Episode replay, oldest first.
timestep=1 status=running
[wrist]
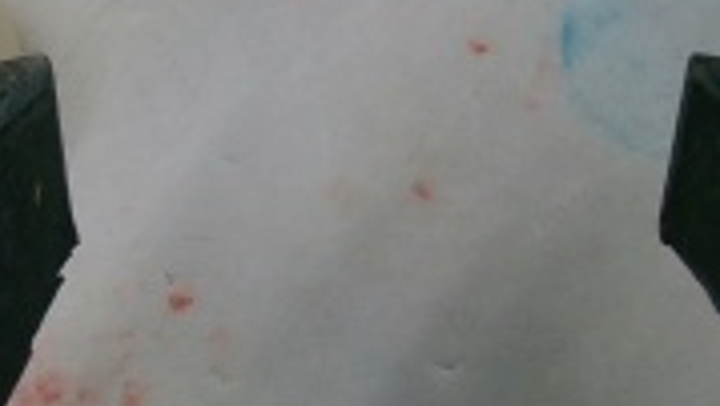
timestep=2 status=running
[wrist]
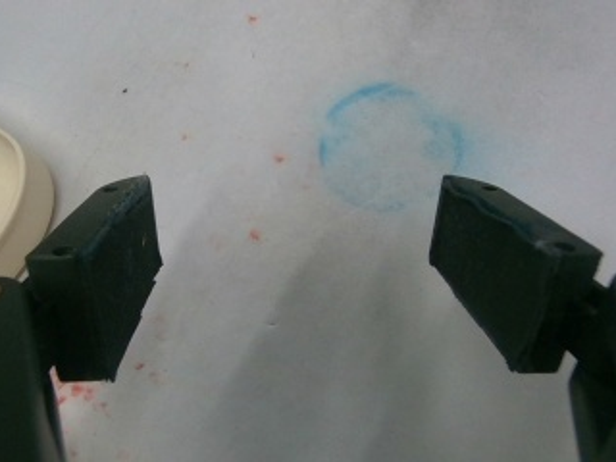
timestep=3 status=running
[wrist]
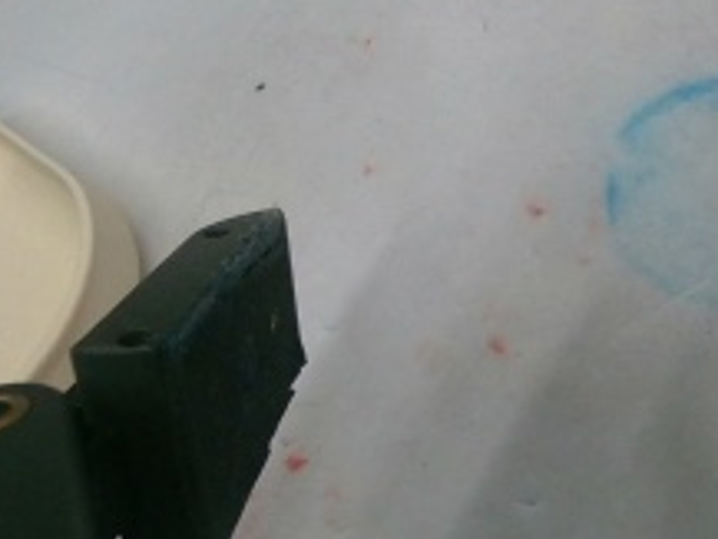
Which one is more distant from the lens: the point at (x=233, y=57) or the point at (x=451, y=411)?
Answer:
point at (x=233, y=57)
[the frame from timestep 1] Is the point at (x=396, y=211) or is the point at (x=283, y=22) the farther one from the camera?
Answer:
point at (x=283, y=22)
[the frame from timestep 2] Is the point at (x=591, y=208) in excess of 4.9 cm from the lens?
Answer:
Yes.
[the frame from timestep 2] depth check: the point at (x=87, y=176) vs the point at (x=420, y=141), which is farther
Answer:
point at (x=87, y=176)
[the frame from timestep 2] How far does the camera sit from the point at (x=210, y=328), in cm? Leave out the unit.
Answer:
13.1
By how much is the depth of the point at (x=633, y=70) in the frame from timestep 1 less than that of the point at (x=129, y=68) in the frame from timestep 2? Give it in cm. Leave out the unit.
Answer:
3.5
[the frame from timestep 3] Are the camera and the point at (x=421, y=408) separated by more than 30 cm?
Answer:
No.
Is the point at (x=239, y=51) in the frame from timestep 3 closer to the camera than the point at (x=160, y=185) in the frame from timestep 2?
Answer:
No.
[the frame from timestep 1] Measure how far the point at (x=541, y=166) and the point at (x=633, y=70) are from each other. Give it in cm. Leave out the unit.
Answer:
2.3
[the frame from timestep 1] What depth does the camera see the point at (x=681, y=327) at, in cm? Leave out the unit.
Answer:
13.0
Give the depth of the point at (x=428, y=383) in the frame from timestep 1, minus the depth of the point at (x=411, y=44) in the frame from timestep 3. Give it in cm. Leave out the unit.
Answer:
-4.1
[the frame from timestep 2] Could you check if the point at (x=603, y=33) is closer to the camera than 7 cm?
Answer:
No.
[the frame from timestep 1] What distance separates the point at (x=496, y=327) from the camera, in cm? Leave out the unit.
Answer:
13.7
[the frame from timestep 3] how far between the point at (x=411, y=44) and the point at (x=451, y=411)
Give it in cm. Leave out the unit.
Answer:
9.1
